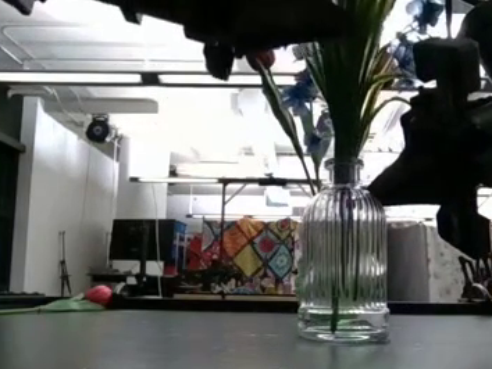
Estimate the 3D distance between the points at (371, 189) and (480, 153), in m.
0.09
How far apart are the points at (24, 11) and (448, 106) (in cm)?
29.5
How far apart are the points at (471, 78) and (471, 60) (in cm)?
1.2
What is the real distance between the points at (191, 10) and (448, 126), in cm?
19.3
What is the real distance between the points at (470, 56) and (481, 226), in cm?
13.9
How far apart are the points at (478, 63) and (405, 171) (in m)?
0.09
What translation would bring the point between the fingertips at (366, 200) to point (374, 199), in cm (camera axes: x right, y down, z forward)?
0.5, 0.0, -0.6
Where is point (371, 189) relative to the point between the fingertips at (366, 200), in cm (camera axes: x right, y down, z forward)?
0.4, -0.8, -0.1
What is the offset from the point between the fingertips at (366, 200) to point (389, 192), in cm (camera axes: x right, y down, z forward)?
1.7, -0.5, -0.8
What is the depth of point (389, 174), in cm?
35.1
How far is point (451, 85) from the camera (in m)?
0.33
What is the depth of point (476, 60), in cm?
29.6
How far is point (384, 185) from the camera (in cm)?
34.5
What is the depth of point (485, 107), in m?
0.36
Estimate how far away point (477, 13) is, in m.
0.38
